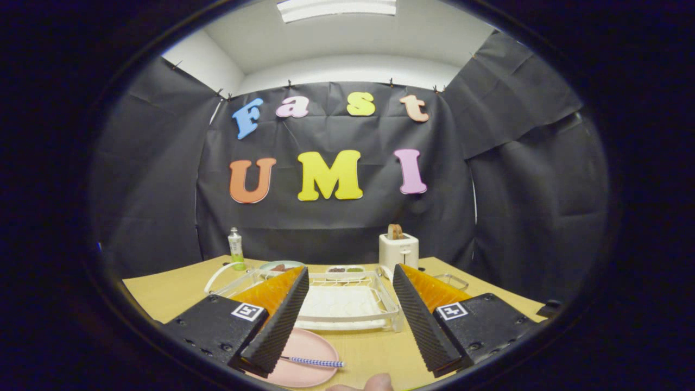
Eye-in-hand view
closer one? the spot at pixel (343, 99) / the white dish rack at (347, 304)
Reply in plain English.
Comparing how far the spot at pixel (343, 99) and the white dish rack at (347, 304) are from the camera, the nearer is the white dish rack at (347, 304).

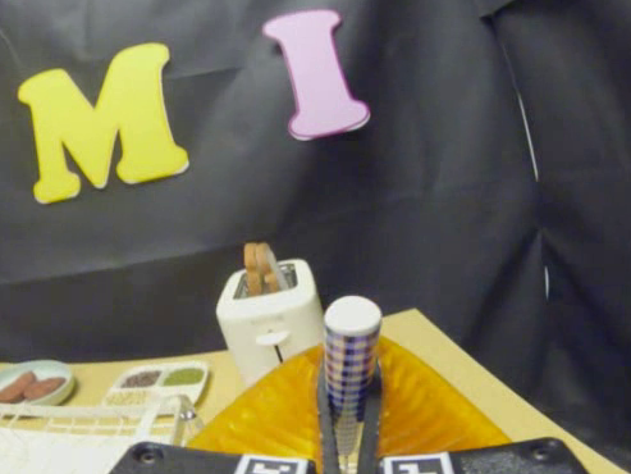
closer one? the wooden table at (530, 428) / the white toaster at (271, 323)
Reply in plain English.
Comparing how far the wooden table at (530, 428) and the white toaster at (271, 323) are from the camera, the nearer is the wooden table.

